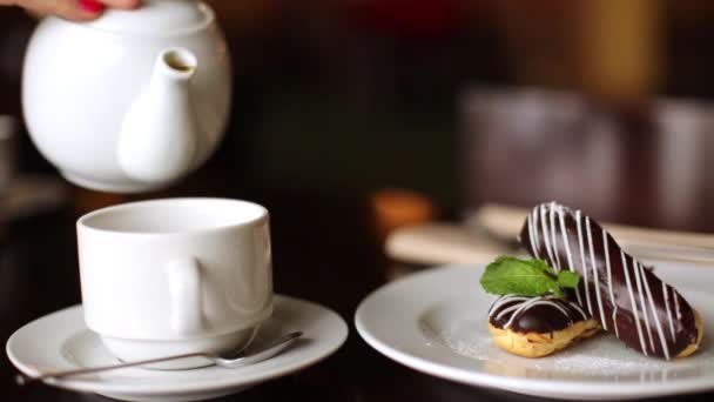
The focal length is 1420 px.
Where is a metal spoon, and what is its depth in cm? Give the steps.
Position in the image: (213, 357)
Endpoints: (15, 379), (302, 334)
Apparent span = sqrt((302 - 15)**2 + (379 - 334)**2) = 291 px
True span ~ 12.6 cm
Depth = focal length * true span / apparent span = 1420 * 12.6 / 291 = 61.5 cm
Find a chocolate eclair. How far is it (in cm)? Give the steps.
Position in the image: (612, 282)
Endpoints: (530, 212), (692, 350)
Apparent span = sqrt((692 - 530)**2 + (350 - 212)**2) = 213 px
True span ~ 9.6 cm
Depth = focal length * true span / apparent span = 1420 * 9.6 / 213 = 64.0 cm
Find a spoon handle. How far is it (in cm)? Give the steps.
Position in the image: (100, 368)
Endpoints: (15, 380), (208, 354)
Apparent span = sqrt((208 - 15)**2 + (380 - 354)**2) = 195 px
True span ~ 7.8 cm
Depth = focal length * true span / apparent span = 1420 * 7.8 / 195 = 56.8 cm
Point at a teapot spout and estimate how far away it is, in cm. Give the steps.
Position in the image: (161, 122)
Endpoints: (147, 181), (180, 48)
Apparent span = sqrt((180 - 147)**2 + (181 - 48)**2) = 137 px
True span ~ 6.5 cm
Depth = focal length * true span / apparent span = 1420 * 6.5 / 137 = 67.4 cm
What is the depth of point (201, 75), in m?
0.690
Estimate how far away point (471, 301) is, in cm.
73.0
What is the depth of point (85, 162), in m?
0.701
